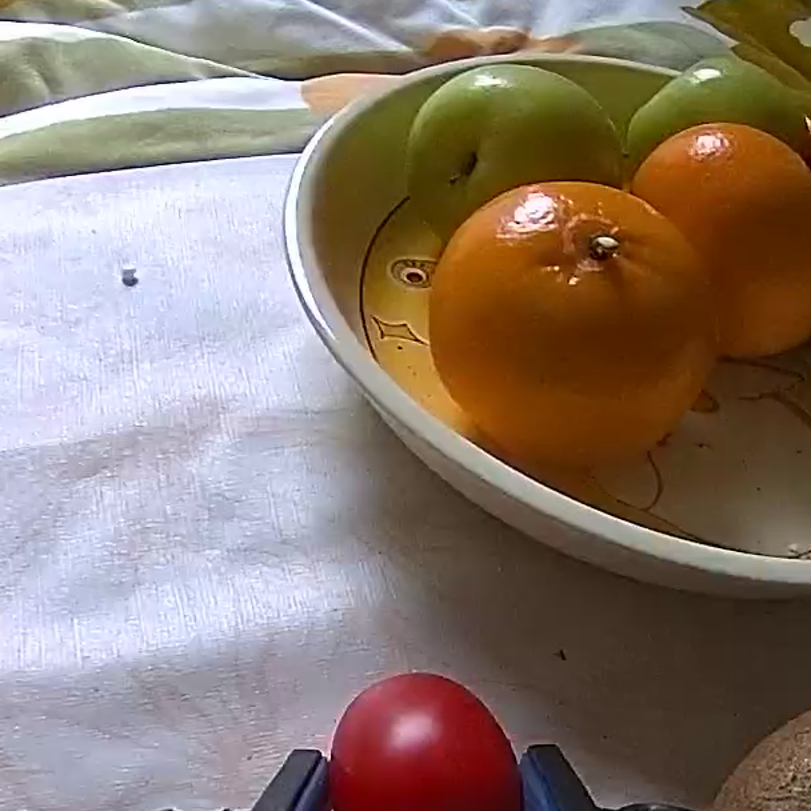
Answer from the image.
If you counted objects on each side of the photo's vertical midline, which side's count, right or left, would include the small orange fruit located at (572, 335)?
right
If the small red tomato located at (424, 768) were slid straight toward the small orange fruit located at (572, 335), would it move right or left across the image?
right
